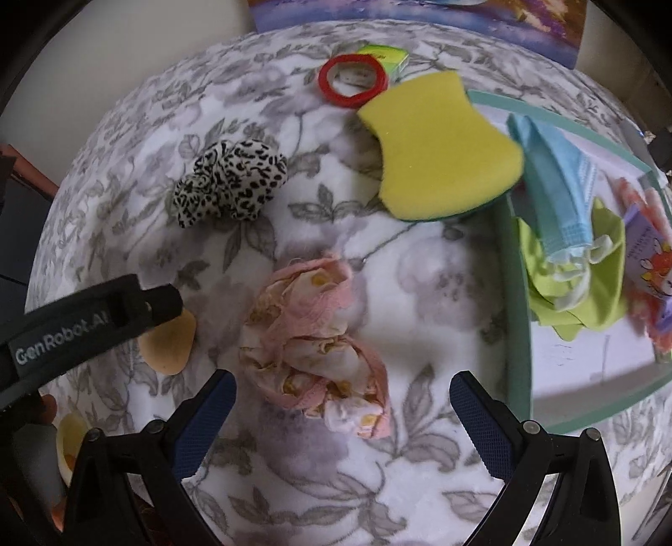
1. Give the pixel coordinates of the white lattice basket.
No white lattice basket in this image
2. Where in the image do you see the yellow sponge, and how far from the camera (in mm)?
(441, 147), 107 millimetres
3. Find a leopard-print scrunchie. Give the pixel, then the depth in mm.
(231, 183), 127 millimetres
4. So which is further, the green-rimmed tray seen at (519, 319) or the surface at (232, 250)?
The surface at (232, 250)
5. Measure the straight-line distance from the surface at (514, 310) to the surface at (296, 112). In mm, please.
222 millimetres
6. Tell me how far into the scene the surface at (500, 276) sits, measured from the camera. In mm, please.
132 millimetres
